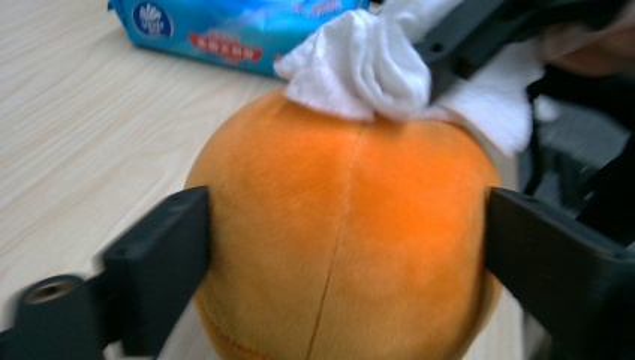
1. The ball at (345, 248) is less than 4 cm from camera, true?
No
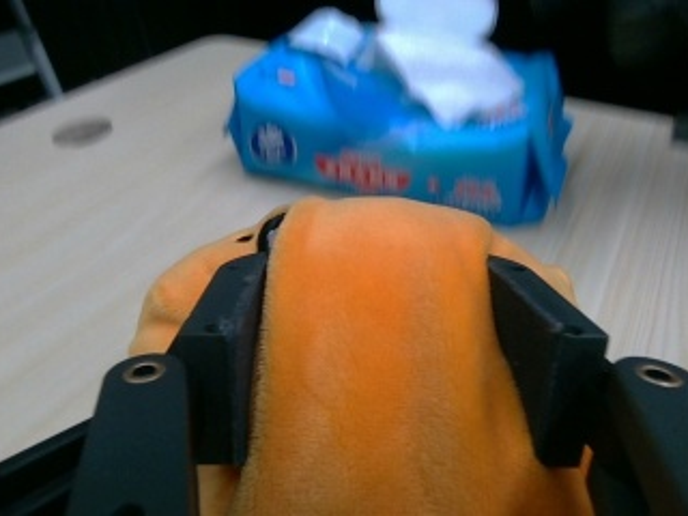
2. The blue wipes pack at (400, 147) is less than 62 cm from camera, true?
Yes
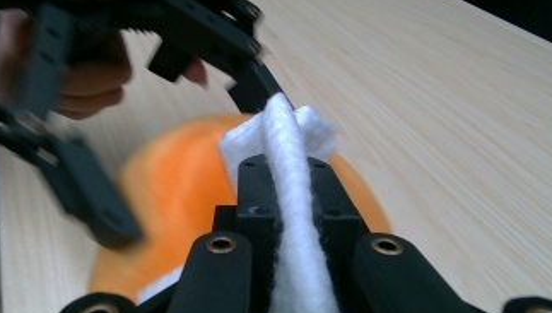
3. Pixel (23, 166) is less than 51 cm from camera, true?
Yes
